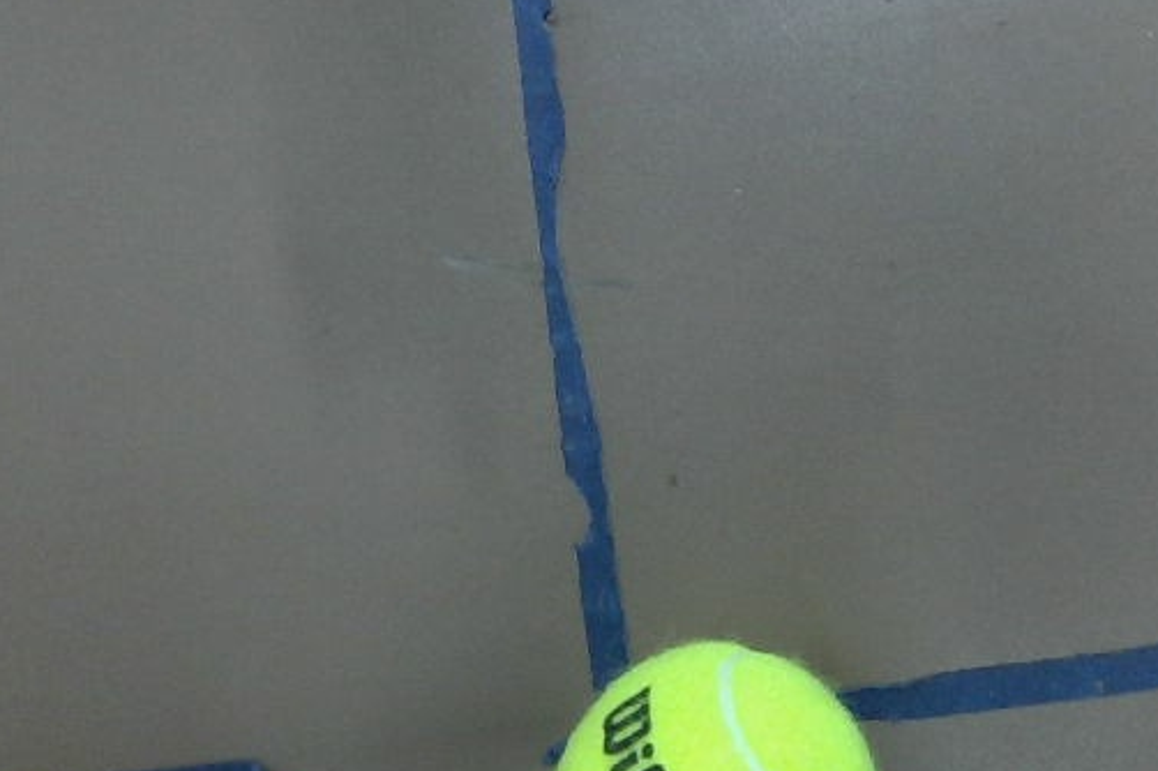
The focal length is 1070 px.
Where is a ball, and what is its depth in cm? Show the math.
Location: (716, 739)
Edge pixels: (568, 739), (863, 739)
Span in pixels = 863 − 568 = 295 px
Real span ≈ 6.1 cm
Distance from the camera = focal length × real span ÷ span in pixels = 1070 × 6.1 ÷ 295 = 22.1 cm
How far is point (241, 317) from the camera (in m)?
0.276
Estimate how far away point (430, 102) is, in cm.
27.7
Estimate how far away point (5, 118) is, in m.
0.287
